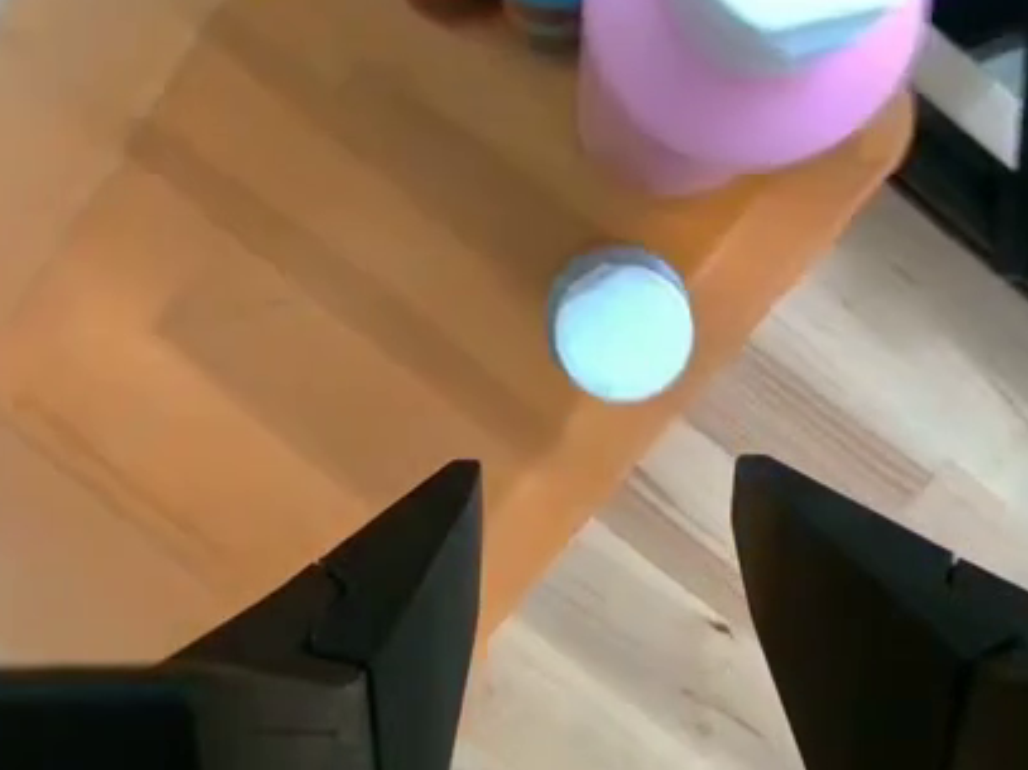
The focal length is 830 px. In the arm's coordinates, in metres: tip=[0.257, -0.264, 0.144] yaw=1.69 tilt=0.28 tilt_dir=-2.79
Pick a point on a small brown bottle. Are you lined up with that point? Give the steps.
Small brown bottle: at (622, 329)
Going straight down, the gripper lands at: (615, 411)
Gap right in the picture: about 0.001 m
Gap up in the picture: about 0.017 m
Picture right, in the arm's axes = (cos(yaw), sin(yaw)) = (cos(1.69), sin(1.69)) = (-0.119, 0.993)
Picture up, in the arm's axes = (-sin(yaw), cos(yaw)) = (-0.993, -0.119)
Move = gap right * picture right + gap up * picture up = 0.001 * (-0.119, 0.993) + 0.017 * (-0.993, -0.119) = (-0.017, -0.001) m
New position = tip + move = (0.257, -0.264) + (-0.017, -0.001) = (0.240, -0.265) m
Length of the move = sqrt((-0.017)^2 + (-0.001)^2) = 0.017 m
Lined up (within 0.02 m)? 0.017 < 0.02, so yes
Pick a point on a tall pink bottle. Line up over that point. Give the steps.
Tall pink bottle: at (743, 18)
Going straight down, the gripper lands at: (615, 411)
Gap right in the picture: about 0.013 m
Gap up in the picture: about 0.057 m
Picture right, in the arm's axes = (cos(yaw), sin(yaw)) = (cos(1.69), sin(1.69)) = (-0.119, 0.993)
Picture up, in the arm's axes = (-sin(yaw), cos(yaw)) = (-0.993, -0.119)
Move = gap right * picture right + gap up * picture up = 0.013 * (-0.119, 0.993) + 0.057 * (-0.993, -0.119) = (-0.058, 0.006) m
New position = tip + move = (0.257, -0.264) + (-0.058, 0.006) = (0.199, -0.258) m
Length of the move = sqrt((-0.058)^2 + 0.006^2) = 0.058 m
Lined up before the move (within 0.02 m)? 0.058 >= 0.02, so no
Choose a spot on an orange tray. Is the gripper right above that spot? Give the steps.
Orange tray: at (102, 400)
Going straight down, the gripper lands at: (615, 411)
Gap right in the picture: about -0.167 m
Gap up in the picture: about -0.015 m
Picture right, in the arm's axes = (cos(yaw), sin(yaw)) = (cos(1.69), sin(1.69)) = (-0.119, 0.993)
Picture up, in the arm's axes = (-sin(yaw), cos(yaw)) = (-0.993, -0.119)
Move = gap right * picture right + gap up * picture up = -0.167 * (-0.119, 0.993) + (-0.015) * (-0.993, -0.119) = (0.035, -0.164) m
New position = tip + move = (0.257, -0.264) + (0.035, -0.164) = (0.292, -0.428) m
Length of the move = sqrt(0.035^2 + (-0.164)^2) = 0.168 m
Lined up (within 0.02 m)? 0.168 >= 0.02, so no
